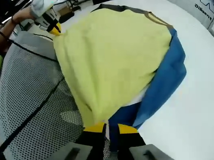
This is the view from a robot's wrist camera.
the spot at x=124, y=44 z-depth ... 20.2 cm
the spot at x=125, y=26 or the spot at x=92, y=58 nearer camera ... the spot at x=92, y=58
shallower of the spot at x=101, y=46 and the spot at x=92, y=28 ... the spot at x=101, y=46
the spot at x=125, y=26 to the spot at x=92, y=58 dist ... 15.6 cm
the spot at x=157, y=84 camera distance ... 14.5 cm
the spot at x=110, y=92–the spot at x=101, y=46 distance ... 12.0 cm
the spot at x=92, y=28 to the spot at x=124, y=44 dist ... 12.2 cm
